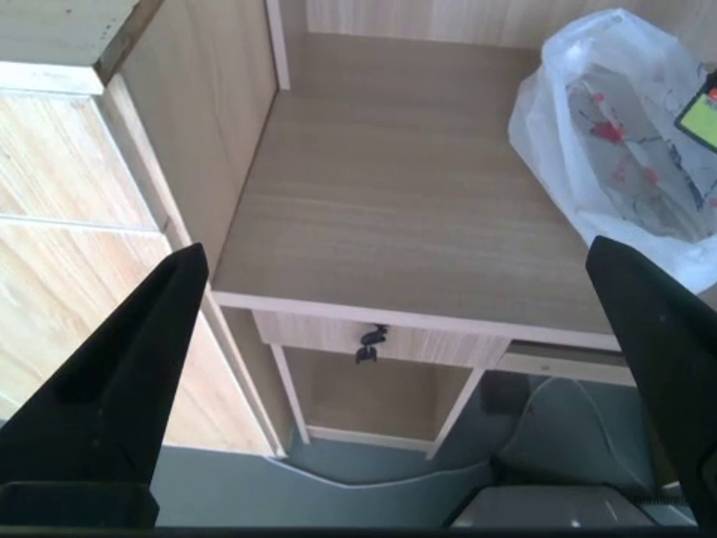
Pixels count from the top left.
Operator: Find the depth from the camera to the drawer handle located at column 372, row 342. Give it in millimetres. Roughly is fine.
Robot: 502 millimeters
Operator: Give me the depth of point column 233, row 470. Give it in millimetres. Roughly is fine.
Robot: 1018 millimeters
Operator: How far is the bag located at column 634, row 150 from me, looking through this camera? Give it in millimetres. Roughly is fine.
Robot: 584 millimeters
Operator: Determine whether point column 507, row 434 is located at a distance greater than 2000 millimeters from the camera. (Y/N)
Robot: N
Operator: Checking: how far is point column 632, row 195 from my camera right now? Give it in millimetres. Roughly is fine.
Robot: 545 millimeters
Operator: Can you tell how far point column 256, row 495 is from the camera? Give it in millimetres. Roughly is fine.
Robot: 992 millimeters
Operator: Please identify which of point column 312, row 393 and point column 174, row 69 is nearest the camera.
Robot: point column 174, row 69
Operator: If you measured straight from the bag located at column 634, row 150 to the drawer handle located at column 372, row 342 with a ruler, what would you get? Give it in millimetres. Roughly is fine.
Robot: 377 millimeters
